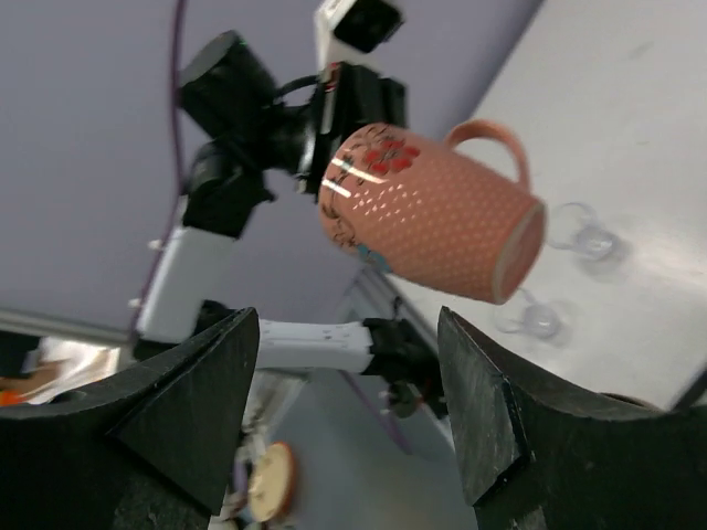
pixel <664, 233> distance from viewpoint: 52.6 centimetres
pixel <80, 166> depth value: 65.2 centimetres
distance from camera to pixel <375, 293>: 91.9 centimetres
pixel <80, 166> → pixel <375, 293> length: 56.8 centimetres
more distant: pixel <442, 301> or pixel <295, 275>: pixel <295, 275>
